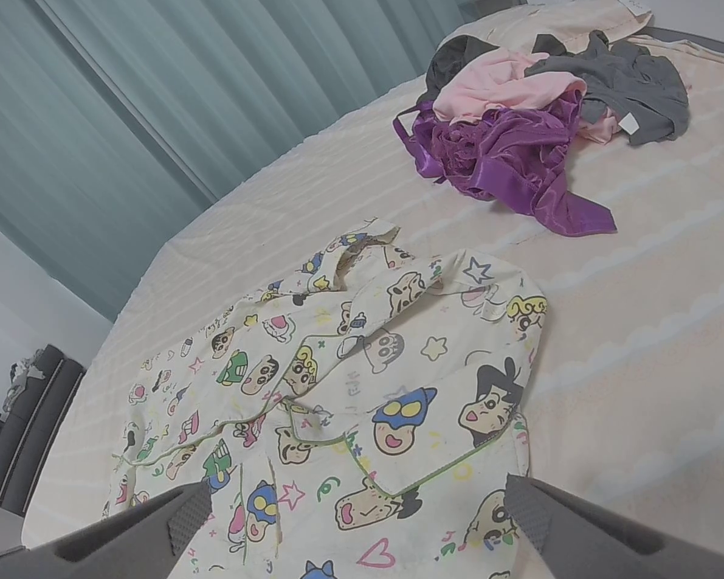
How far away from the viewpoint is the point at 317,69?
4.276ft

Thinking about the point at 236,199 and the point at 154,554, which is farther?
the point at 236,199

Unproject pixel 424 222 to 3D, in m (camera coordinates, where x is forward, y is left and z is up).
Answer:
(0.385, -0.077, 0.083)

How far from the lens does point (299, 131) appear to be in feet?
4.857

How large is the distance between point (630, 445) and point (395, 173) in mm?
500

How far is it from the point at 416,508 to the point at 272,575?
0.118m

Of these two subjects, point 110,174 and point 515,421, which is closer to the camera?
point 515,421

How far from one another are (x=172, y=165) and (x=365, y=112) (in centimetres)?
112.8

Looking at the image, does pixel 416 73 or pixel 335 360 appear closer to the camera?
pixel 335 360

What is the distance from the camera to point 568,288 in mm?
227

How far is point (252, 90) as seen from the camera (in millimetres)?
1329

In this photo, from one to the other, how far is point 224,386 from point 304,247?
0.254 m

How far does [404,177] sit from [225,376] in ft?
1.320

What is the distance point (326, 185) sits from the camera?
67.2 cm

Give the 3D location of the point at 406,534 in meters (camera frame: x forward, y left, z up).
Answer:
(0.148, -0.027, -0.139)

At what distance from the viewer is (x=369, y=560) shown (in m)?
0.141

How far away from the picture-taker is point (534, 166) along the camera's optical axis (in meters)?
0.316

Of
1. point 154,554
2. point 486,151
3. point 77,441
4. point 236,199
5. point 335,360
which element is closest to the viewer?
point 154,554

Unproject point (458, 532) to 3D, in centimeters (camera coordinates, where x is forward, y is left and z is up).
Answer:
(13.6, -5.4, -12.9)

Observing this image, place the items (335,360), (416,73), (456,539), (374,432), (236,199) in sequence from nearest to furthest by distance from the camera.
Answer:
(456,539), (374,432), (335,360), (236,199), (416,73)

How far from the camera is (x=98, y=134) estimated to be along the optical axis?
1.316 m

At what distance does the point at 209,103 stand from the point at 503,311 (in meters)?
1.678

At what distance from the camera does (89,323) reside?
6.504 ft
